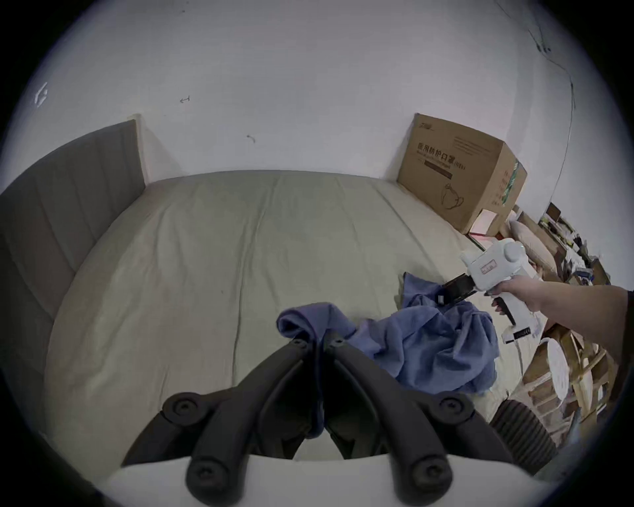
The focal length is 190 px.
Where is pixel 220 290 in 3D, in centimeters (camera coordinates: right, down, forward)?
(-17.7, 6.7, 31.0)

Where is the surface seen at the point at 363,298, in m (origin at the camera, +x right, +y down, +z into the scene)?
(0.090, 0.085, 0.353)

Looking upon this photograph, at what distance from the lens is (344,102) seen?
743mm

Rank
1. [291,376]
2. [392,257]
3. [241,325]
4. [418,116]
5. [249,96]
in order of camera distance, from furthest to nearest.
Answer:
[418,116]
[249,96]
[392,257]
[241,325]
[291,376]

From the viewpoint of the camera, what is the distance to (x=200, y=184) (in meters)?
0.667

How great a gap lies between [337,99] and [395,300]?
0.945 m

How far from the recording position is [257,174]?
80.9 cm

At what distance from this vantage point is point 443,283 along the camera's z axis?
0.423m

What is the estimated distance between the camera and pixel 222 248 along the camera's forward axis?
394 millimetres

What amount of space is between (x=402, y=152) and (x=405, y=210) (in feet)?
1.842

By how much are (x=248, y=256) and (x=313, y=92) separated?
842 mm

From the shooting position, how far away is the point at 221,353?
0.747ft

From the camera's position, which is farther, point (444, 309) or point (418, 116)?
point (418, 116)

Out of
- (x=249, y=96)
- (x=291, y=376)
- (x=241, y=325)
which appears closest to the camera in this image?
(x=291, y=376)

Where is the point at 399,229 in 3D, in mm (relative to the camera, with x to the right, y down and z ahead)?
(277, -84, 596)

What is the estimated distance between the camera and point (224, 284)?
32.3 centimetres

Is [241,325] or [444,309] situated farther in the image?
[444,309]

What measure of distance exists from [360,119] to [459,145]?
0.536 m

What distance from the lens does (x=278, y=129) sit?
2.520 feet

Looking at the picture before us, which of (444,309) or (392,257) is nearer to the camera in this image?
(444,309)

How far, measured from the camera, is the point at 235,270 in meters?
0.353

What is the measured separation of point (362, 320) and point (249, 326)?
19.2 centimetres

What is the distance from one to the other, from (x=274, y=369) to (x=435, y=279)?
0.487 m
